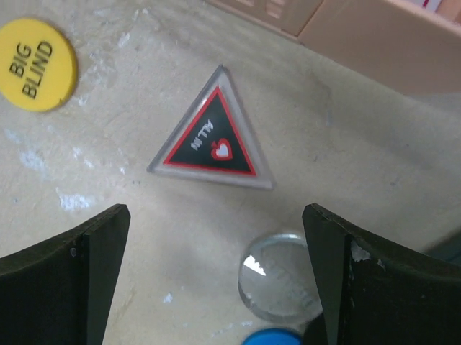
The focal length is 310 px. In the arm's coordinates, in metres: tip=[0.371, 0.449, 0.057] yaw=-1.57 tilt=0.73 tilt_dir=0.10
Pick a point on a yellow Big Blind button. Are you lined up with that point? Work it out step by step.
Yellow Big Blind button: pixel (32, 55)
Going straight down, the gripper lands at: (221, 192)
Gap right in the image ≈ -0.106 m
Gap up in the image ≈ 0.078 m
Image right, in the arm's axes = (cos(yaw), sin(yaw)) = (cos(-1.57), sin(-1.57)) = (0.001, -1.000)
Image up, in the arm's axes = (-sin(yaw), cos(yaw)) = (1.000, 0.001)
Move = gap right * image right + gap up * image up = -0.106 * (0.001, -1.000) + 0.078 * (1.000, 0.001) = (0.078, 0.106) m
Target = tip + move = (0.371, 0.449) + (0.078, 0.106) = (0.449, 0.555) m
Length of the move = sqrt(0.078^2 + 0.106^2) = 0.132 m
Lined up (within 0.02 m)? 0.132 >= 0.02, so no
